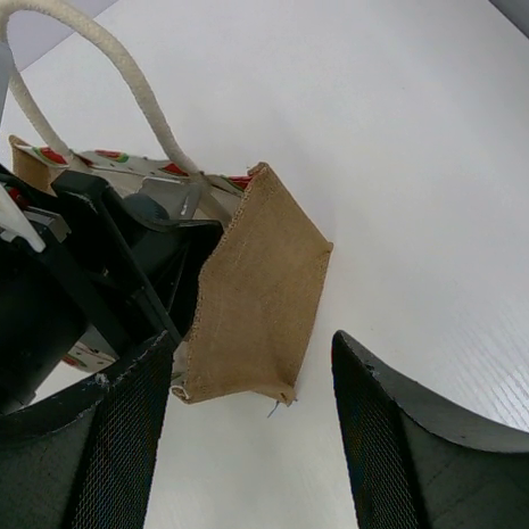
Q1. Please tell me the depth of the bag located at [258, 290] as seen from the camera.
[a] 167 mm
[b] 283 mm
[c] 809 mm
[d] 478 mm
A1. [b]

Q2. lateral offset of the bag located at [258, 290] from the gripper fingers?
A2. 3 mm right

